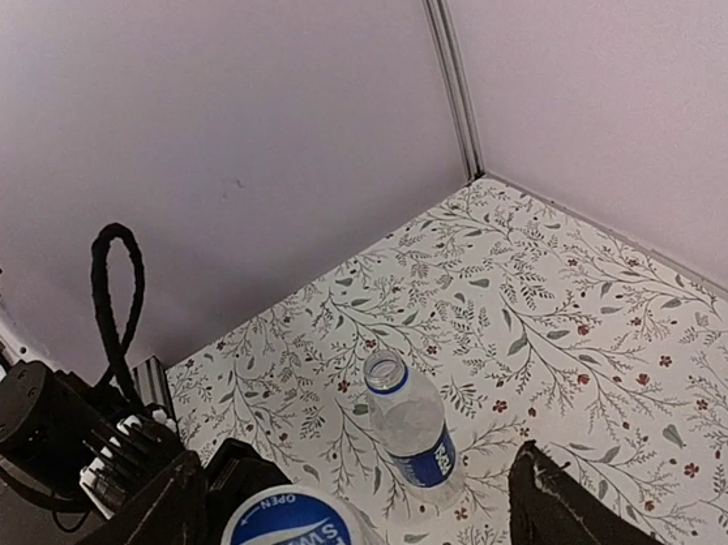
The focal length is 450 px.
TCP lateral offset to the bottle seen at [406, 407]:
38 mm right.
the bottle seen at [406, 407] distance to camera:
298 mm.
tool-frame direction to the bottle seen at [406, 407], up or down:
Down.
